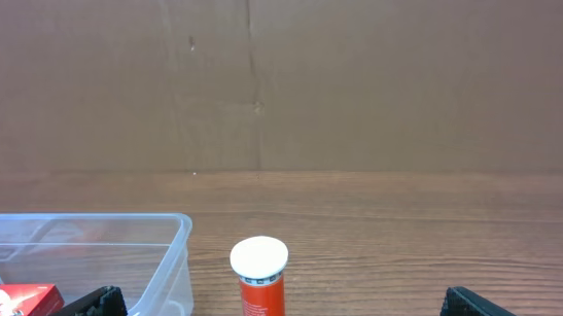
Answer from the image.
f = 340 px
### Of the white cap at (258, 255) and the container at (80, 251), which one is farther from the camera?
the container

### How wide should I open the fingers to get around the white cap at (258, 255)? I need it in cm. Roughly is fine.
~3 cm

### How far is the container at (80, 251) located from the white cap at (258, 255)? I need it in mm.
~244 mm

